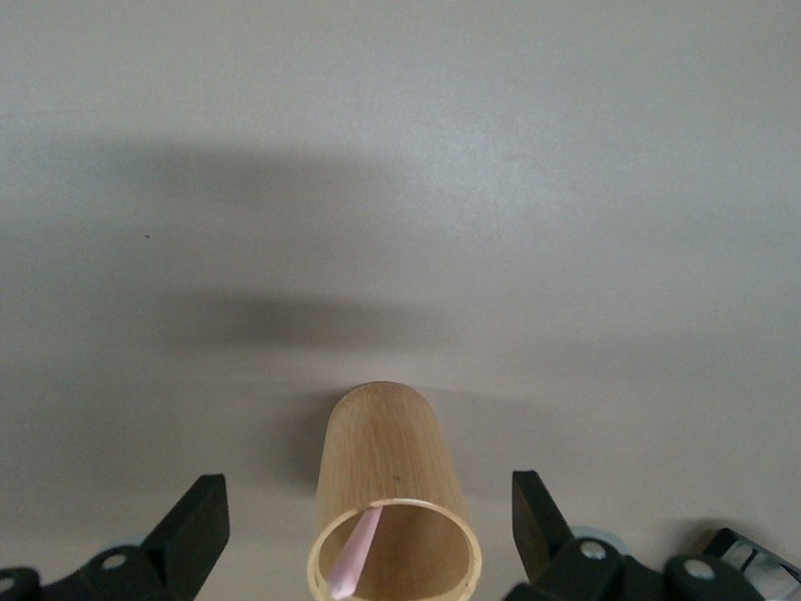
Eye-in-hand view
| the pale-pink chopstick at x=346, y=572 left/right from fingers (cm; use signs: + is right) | -1.2 |
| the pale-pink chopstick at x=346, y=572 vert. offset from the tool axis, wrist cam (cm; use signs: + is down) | 5.0 |
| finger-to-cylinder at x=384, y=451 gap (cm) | 9.4 |
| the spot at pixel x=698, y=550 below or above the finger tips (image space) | below |
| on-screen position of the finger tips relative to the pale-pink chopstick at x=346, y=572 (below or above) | above |
